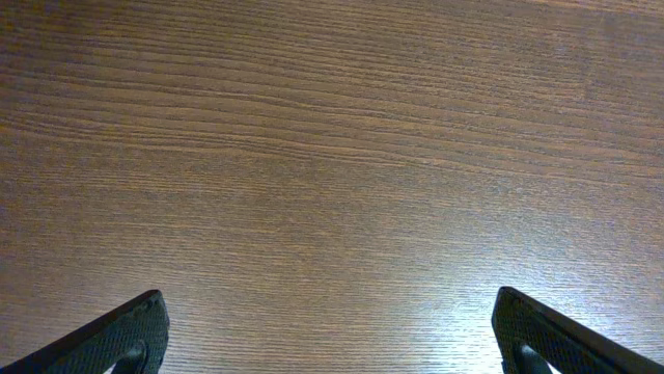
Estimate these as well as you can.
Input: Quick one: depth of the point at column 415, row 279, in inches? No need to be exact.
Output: The camera is 8 inches from the point at column 415, row 279.
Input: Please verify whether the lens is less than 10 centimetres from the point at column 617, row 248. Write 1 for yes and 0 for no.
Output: 0
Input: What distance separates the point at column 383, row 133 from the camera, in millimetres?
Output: Estimated at 201 millimetres.
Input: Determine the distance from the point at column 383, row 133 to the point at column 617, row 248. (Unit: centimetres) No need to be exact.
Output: Somewhere around 18 centimetres.
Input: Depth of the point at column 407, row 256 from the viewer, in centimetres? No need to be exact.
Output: About 21 centimetres.
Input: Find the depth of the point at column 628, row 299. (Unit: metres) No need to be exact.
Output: Somewhere near 0.23 metres.
